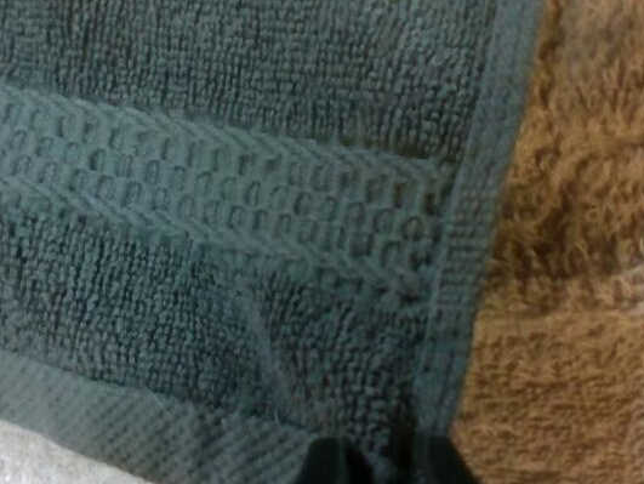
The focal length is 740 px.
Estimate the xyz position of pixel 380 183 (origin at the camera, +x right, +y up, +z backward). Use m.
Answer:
(0.011, 0.011, -0.134)

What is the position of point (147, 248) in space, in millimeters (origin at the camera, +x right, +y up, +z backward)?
(-36, -1, -152)

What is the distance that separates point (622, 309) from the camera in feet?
0.481

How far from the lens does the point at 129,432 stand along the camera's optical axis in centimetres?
15.6

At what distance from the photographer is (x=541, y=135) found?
0.141 meters

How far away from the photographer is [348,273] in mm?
135

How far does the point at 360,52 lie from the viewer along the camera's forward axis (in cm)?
13.4

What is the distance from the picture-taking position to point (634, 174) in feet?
0.465

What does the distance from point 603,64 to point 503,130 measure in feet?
0.088

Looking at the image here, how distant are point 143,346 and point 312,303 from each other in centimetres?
4.1

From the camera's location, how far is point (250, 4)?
14.0cm

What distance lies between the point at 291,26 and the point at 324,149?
23 mm

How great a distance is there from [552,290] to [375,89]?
2.13 inches

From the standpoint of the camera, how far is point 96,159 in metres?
0.153

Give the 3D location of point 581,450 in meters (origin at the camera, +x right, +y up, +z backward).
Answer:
(0.054, -0.044, -0.152)

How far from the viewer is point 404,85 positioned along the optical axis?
131 millimetres

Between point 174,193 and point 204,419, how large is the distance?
0.151 feet
